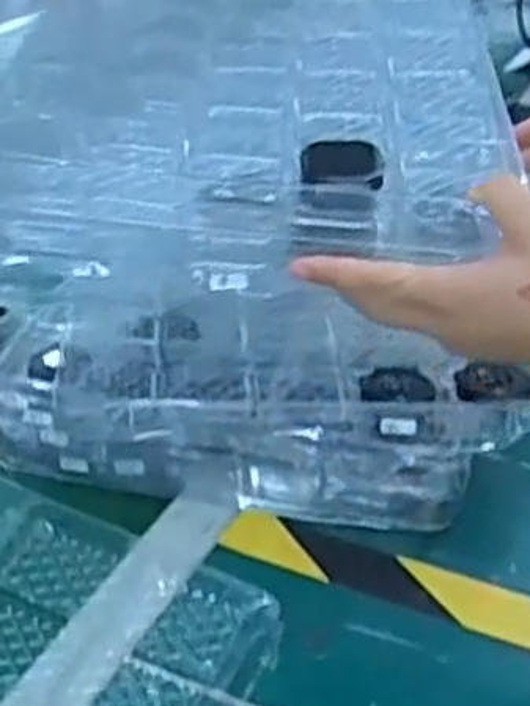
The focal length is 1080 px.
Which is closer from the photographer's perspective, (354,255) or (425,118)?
(354,255)

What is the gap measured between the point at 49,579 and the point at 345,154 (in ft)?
0.911

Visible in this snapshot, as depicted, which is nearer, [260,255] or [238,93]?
[260,255]

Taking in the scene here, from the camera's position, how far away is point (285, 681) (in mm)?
540

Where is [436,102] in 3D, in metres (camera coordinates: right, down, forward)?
(0.102, -0.149, 0.683)

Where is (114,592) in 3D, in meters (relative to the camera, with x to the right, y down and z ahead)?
(-0.083, 0.131, 0.578)

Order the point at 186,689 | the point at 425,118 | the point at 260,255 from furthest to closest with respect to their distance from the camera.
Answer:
the point at 425,118 → the point at 260,255 → the point at 186,689

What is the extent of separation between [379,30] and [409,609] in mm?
413

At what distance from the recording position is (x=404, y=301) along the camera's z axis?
1.839ft

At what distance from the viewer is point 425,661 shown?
560 mm

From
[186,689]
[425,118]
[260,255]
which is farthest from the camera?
[425,118]

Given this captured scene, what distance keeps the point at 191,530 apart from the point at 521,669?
0.204 m

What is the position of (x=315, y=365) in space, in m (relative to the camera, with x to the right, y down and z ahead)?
(0.033, 0.009, 0.716)

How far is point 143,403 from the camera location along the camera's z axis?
2.129ft

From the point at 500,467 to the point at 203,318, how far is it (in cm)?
22.8

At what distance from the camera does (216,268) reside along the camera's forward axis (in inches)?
23.15

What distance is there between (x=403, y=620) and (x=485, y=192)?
22.8cm

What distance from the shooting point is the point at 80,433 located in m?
0.682

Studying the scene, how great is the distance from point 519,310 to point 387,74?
9.18 inches

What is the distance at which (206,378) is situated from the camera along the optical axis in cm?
69.7

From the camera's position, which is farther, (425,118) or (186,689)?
(425,118)

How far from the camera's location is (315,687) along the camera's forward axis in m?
0.539

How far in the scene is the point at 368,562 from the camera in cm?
62.6
